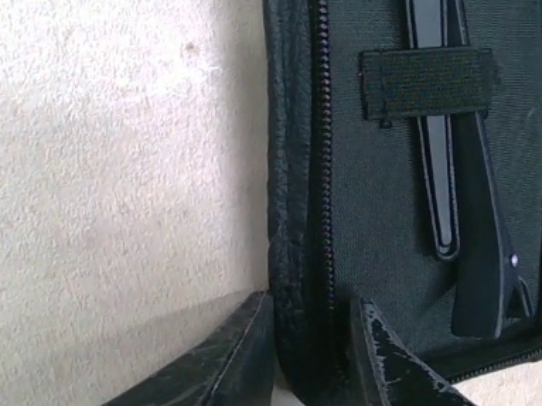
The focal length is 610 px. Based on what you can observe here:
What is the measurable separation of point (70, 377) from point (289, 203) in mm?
62

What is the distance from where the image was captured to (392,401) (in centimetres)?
8.1

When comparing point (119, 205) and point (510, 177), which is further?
point (510, 177)

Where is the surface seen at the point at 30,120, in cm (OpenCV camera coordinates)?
(-4.9, -1.7, 13.2)

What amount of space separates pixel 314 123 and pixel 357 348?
0.187 ft

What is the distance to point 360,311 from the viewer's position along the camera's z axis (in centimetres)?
12.6

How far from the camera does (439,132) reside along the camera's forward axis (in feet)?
0.491

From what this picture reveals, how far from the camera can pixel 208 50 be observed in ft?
0.469

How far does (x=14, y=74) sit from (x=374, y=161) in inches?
3.19

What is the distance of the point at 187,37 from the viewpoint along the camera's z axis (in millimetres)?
141

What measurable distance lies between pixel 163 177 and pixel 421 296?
7.2 centimetres

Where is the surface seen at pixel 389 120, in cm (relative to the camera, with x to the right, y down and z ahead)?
(2.9, -2.0, 14.7)

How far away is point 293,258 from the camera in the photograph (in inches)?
5.71

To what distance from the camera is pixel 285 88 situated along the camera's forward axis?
14.1cm

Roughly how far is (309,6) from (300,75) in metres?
0.016

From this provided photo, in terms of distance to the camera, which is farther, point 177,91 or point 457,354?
point 457,354

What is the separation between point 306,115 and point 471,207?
50mm

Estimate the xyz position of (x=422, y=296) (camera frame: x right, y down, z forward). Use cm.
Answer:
(4.0, 2.5, 15.7)

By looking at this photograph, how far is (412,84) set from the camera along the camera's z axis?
146 mm

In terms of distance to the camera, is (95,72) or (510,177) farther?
(510,177)

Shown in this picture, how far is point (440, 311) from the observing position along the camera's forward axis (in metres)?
0.159
